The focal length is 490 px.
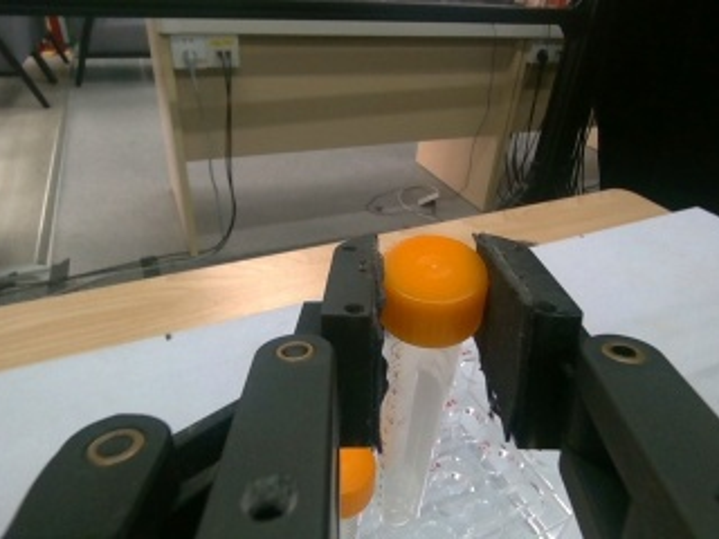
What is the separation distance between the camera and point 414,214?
1.967 meters

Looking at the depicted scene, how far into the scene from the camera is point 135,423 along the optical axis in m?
0.062

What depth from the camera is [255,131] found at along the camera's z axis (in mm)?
1452

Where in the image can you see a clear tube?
(425, 295)

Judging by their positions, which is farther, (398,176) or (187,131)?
(398,176)

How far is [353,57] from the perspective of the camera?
1.446m

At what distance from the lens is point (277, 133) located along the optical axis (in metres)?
1.486

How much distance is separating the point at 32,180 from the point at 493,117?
6.038 ft

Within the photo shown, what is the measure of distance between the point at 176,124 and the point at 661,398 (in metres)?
1.478

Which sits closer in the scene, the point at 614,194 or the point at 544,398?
the point at 544,398

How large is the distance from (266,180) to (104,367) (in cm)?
191.4

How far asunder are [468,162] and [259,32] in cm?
100.8

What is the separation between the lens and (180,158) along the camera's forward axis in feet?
4.686

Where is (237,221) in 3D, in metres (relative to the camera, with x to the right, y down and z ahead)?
(-0.454, -0.180, 1.839)

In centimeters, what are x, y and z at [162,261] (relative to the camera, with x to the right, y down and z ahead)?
(-63.0, -2.5, 159.1)

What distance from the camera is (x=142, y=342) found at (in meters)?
0.334

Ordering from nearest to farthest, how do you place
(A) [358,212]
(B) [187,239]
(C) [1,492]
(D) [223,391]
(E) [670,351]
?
(C) [1,492] < (D) [223,391] < (E) [670,351] < (B) [187,239] < (A) [358,212]

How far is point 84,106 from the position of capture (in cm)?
285.5
